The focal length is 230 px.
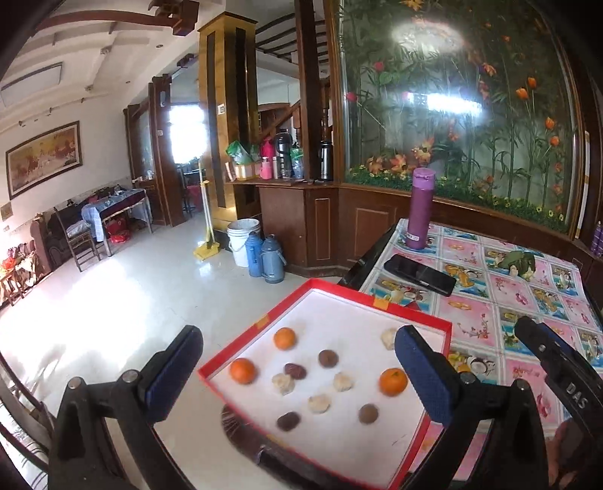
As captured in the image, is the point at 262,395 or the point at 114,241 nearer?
the point at 262,395

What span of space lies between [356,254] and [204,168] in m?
1.734

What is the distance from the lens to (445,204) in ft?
3.880

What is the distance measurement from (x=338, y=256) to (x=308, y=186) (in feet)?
1.993

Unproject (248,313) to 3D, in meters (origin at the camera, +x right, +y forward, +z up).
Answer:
(-0.339, 1.531, -0.366)

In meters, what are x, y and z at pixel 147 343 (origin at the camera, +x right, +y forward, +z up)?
(-1.011, 1.244, -0.562)

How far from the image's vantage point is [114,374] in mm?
976

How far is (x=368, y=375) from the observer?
261mm

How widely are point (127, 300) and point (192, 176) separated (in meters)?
2.765

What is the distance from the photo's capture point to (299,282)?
6.037ft

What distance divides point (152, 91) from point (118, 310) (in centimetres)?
323.0

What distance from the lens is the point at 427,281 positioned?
437 mm

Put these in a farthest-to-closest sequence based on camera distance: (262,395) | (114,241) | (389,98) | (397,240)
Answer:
(114,241)
(389,98)
(397,240)
(262,395)

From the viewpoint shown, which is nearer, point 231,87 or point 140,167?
point 231,87

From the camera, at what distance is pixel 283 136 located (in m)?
1.736

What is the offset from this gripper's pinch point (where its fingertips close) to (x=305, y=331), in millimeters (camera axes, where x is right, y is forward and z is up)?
(11, 212, -74)

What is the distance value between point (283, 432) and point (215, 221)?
2406mm

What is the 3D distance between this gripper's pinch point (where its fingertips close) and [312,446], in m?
0.170

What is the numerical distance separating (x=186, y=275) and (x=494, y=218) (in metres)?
2.474

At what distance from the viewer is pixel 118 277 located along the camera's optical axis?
1.996 meters

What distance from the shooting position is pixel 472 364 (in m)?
0.254

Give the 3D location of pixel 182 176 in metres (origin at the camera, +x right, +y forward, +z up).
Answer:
(-1.962, 3.419, 1.425)

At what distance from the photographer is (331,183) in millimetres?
1592

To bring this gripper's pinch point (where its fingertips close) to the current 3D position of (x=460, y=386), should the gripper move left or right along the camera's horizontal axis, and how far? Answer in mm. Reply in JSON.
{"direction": "right", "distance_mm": 58}

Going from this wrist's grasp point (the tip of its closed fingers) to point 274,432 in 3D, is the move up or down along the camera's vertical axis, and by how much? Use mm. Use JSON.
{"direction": "down", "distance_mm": 154}

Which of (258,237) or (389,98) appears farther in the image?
(258,237)

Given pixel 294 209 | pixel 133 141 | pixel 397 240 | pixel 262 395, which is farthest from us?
pixel 133 141
